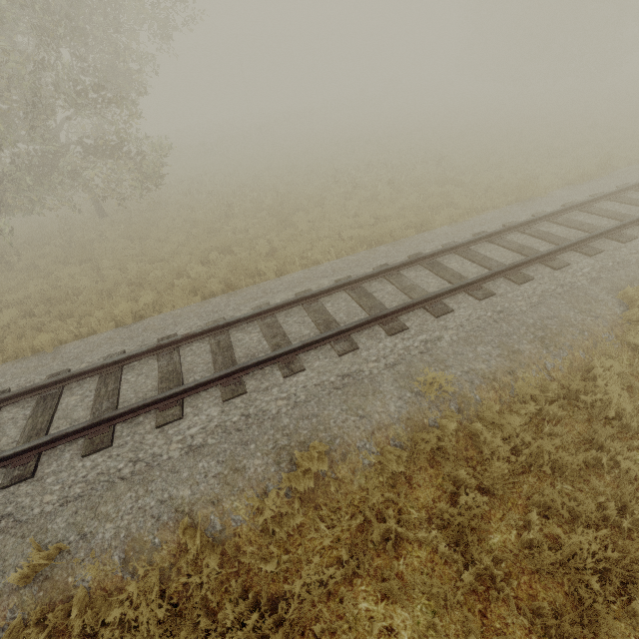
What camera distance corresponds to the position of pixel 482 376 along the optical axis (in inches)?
210

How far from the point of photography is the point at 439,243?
8992mm

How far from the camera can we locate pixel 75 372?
242 inches

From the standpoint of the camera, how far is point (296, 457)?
4.60 m

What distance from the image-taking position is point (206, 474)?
14.9 feet

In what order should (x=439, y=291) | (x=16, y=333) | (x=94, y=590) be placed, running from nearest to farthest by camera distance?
(x=94, y=590), (x=439, y=291), (x=16, y=333)

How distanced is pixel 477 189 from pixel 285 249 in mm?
8456

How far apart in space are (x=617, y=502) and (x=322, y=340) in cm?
463

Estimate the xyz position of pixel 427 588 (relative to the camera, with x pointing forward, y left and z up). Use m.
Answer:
(3.58, -1.21, -3.01)

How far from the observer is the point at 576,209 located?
30.8ft

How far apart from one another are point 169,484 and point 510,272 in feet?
25.5

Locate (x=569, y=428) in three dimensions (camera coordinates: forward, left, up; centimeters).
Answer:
(495, -387, -169)

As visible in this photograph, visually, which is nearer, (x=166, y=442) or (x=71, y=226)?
(x=166, y=442)

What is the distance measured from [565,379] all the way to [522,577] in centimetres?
328

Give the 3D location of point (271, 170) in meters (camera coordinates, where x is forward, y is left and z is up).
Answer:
(21.34, 3.23, 9.97)

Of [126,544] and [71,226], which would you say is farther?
[71,226]

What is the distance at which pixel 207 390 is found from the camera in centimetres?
563

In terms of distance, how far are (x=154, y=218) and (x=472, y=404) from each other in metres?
16.7

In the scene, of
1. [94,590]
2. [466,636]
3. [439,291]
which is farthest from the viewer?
[439,291]

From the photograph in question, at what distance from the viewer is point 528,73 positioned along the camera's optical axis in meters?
32.5

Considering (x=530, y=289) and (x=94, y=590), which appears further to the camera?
(x=530, y=289)

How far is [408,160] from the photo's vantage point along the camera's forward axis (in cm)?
1733

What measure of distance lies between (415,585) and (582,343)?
195 inches
